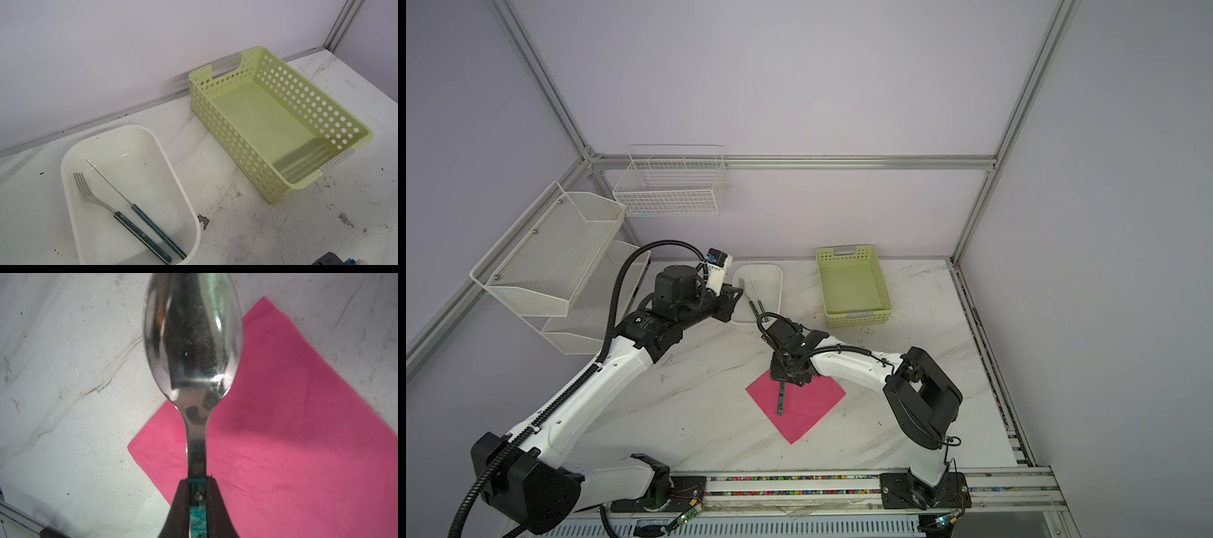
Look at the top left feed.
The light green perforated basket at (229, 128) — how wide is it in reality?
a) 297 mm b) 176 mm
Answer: a
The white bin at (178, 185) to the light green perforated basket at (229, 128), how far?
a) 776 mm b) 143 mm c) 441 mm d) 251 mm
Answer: b
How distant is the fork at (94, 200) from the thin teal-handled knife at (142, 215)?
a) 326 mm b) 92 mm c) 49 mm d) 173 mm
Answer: b
